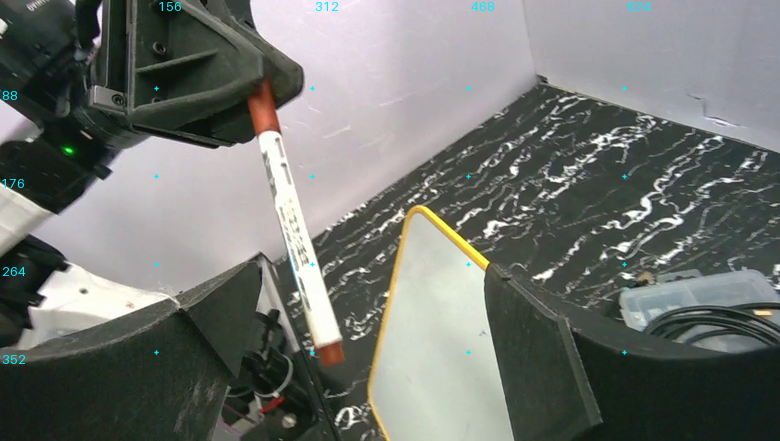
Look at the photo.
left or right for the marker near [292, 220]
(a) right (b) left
b

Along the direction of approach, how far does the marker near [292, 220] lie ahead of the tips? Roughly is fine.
1 inch.

